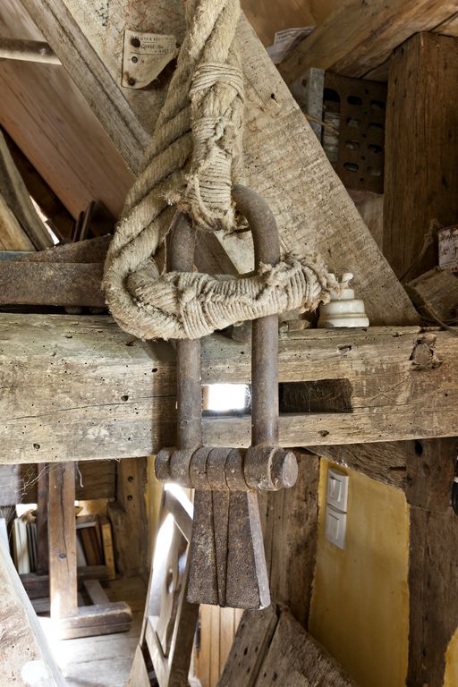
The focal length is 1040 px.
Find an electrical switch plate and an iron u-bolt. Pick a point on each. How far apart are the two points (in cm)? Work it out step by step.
Electrical switch plate: at (335, 526), depth ≈ 226.8 cm
Iron u-bolt: at (259, 331), depth ≈ 121.2 cm
Difference across the image ≈ 45.7 cm
Depth difference = 226.8 - 121.2 = 105.6 cm
Total distance = √(difference across the image² + depth difference²) = √(45.7² + 105.6²) = 115.1 cm
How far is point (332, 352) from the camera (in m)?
1.397
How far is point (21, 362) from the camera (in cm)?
123.0
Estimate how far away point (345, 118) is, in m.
2.194
